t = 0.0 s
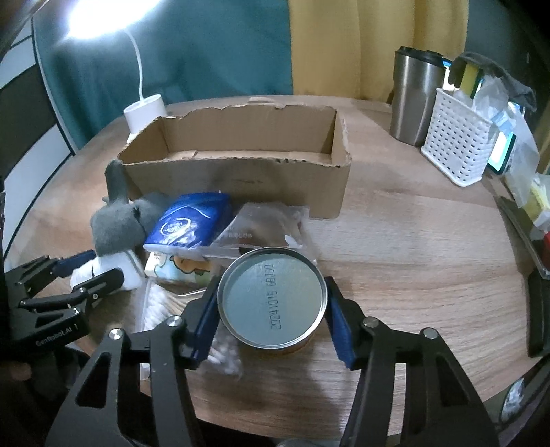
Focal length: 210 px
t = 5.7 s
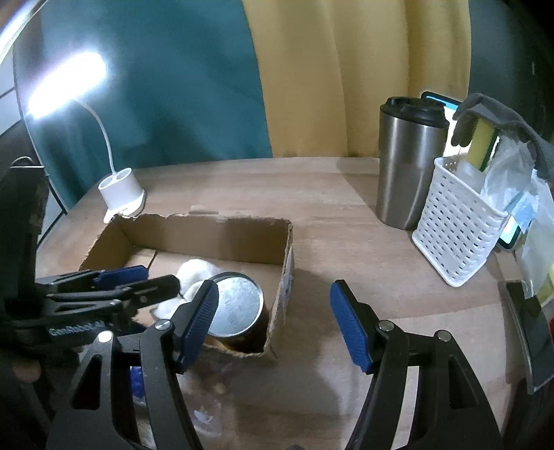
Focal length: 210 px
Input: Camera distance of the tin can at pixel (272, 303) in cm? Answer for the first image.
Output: 10.0
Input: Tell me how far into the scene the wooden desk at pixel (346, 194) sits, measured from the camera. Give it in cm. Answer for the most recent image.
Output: 32.9
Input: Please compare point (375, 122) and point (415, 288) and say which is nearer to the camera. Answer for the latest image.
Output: point (415, 288)
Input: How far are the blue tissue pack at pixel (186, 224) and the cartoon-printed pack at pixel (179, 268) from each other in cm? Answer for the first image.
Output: 3.6
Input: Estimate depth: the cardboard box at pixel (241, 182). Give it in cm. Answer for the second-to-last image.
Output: 17.3
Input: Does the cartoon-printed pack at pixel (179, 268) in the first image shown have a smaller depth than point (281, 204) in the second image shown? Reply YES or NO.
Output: YES
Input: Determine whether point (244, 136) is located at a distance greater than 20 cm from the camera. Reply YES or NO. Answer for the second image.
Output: YES
